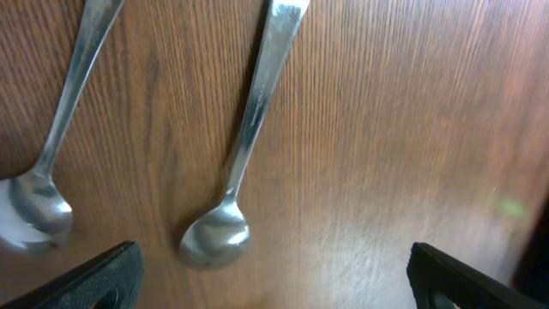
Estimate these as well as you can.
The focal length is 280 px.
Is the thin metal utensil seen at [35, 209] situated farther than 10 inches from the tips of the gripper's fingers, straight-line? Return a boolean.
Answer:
False
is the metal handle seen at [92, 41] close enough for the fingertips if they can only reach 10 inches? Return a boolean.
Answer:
True
